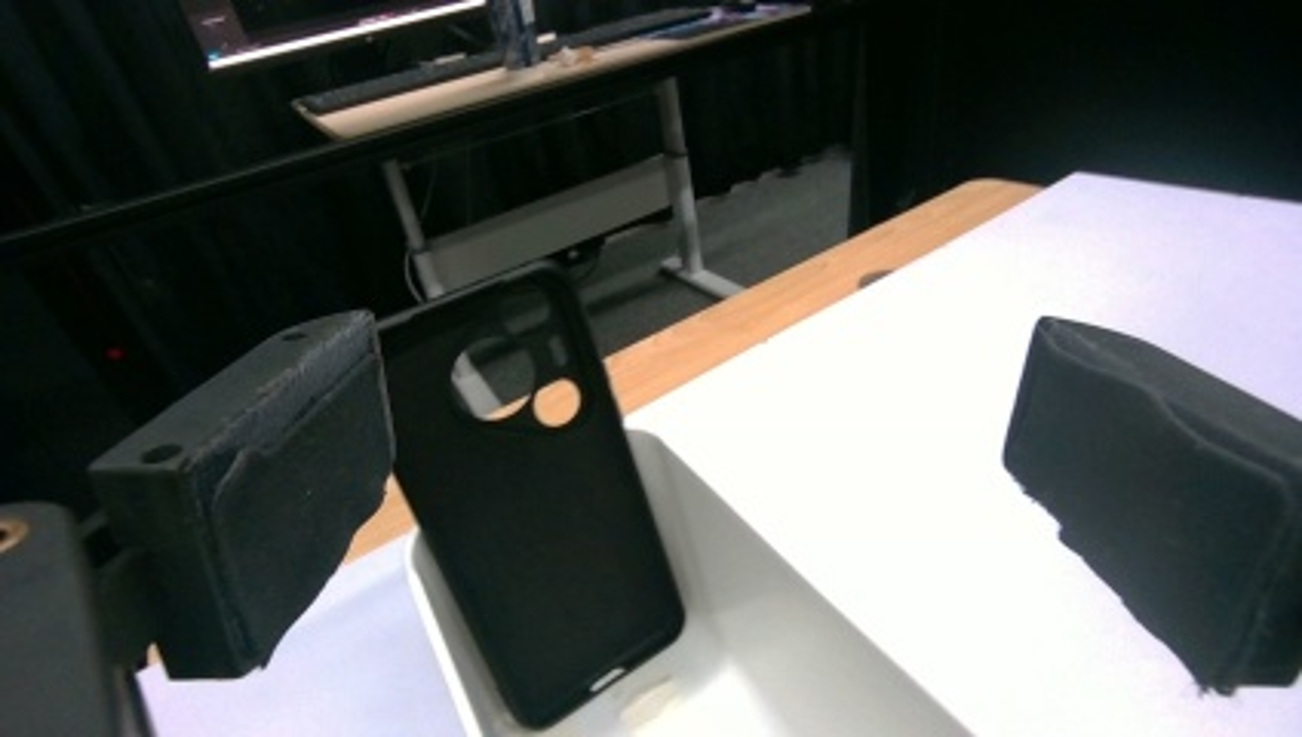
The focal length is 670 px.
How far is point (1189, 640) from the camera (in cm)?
6.9
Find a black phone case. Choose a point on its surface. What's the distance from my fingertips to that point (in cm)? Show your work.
Where the fingertips would meet: at (710, 380), depth ~ 11.2 cm
Black phone case: at (523, 483), depth ~ 23.4 cm
Forward = object depth - fingertip depth = 23.4 - 11.2 = 12.2 cm
Right of the fingertips ~ -5.5 cm
Down from the fingertips ~ 3.8 cm
Total distance = sqrt(forward**2 + right**2 + down**2) = sqrt(12.2**2 + (-5.5)**2 + 3.8**2) = 13.9 cm
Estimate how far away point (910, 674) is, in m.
0.158
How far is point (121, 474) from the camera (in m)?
0.058
